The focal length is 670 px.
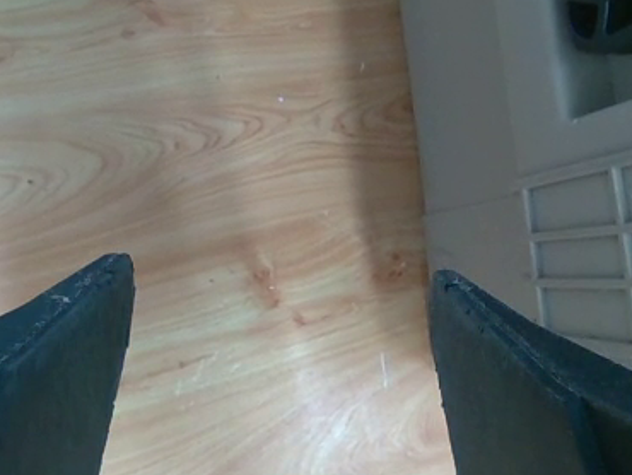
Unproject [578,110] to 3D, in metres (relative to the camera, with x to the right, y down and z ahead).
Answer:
(0.085, -0.041, 0.218)

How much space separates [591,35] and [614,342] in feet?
0.307

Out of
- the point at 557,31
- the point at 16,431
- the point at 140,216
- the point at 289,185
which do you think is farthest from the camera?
the point at 289,185

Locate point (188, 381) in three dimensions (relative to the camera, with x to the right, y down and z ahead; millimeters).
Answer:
(-74, 83, 390)

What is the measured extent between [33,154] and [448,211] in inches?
9.63

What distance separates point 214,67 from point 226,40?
2.0 centimetres

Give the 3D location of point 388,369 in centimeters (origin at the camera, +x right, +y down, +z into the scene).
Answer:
(4.6, 8.4, 43.8)

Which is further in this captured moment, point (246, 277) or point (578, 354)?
point (246, 277)

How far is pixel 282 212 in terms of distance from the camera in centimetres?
41.9

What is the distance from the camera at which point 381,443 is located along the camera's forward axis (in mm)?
433

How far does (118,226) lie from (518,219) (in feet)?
0.756

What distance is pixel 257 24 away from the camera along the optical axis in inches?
16.57

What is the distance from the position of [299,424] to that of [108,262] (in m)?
0.296

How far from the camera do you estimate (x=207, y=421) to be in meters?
0.393

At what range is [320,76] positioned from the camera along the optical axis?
1.426ft

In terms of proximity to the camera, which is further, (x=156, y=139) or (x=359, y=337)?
(x=359, y=337)

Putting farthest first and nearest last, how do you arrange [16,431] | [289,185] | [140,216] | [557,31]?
[289,185] → [140,216] → [557,31] → [16,431]

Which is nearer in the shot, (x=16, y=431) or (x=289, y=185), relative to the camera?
(x=16, y=431)

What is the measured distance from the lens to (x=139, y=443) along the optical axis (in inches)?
14.87

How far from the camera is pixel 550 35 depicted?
0.219 meters

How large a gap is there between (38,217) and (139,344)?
0.299 ft

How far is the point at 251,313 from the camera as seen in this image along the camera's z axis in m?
0.407

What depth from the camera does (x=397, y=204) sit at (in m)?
0.449
